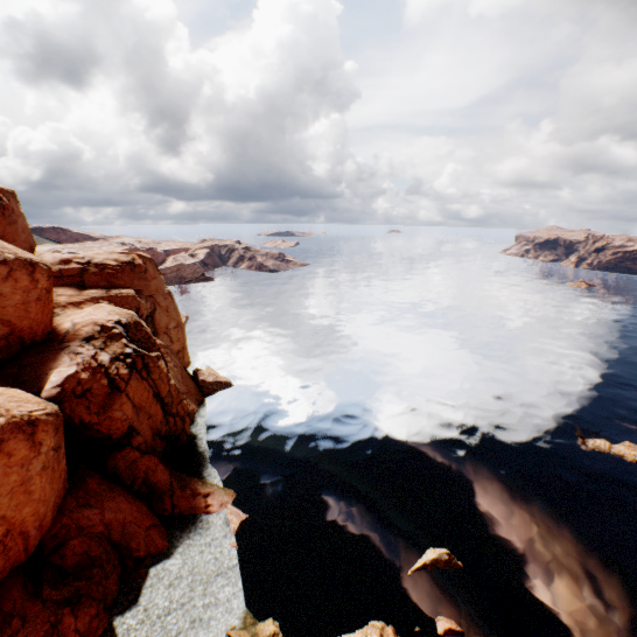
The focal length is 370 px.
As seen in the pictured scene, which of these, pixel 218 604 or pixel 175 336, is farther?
pixel 175 336

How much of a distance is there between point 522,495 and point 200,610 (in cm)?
2991

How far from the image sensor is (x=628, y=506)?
117 feet

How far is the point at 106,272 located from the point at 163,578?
38740mm

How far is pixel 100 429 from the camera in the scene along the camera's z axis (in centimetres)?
2976

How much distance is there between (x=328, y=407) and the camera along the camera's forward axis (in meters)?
51.3

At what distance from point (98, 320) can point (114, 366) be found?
588 cm

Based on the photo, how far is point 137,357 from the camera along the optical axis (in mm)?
34807

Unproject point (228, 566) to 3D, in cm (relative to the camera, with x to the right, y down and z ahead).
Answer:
(-691, 1885, 2845)

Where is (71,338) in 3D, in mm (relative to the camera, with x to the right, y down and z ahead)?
(-22327, 1893, 33043)

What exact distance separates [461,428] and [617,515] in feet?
52.4

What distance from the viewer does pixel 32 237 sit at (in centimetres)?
4145

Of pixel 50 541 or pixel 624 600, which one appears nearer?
pixel 50 541

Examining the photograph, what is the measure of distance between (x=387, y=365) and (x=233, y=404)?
27501mm

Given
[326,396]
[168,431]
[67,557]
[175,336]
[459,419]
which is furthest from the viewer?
[175,336]

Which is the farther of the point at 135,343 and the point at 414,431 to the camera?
the point at 414,431

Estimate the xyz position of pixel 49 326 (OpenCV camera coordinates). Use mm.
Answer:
(-25613, 773, 34698)

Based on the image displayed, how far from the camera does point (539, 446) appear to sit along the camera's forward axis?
44217mm

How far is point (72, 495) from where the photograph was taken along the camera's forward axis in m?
26.1

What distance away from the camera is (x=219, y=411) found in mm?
49848

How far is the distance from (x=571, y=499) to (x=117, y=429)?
41.7 m

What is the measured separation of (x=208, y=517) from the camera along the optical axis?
3226 cm

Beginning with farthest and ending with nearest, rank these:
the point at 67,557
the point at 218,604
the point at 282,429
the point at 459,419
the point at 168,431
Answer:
1. the point at 459,419
2. the point at 282,429
3. the point at 168,431
4. the point at 218,604
5. the point at 67,557
